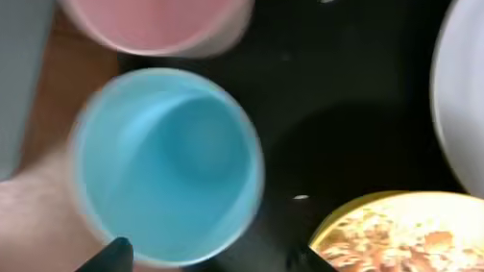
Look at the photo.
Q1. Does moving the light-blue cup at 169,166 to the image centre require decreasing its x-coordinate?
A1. no

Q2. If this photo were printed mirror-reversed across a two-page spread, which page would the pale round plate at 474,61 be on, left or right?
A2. left

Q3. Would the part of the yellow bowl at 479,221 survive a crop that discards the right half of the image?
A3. no

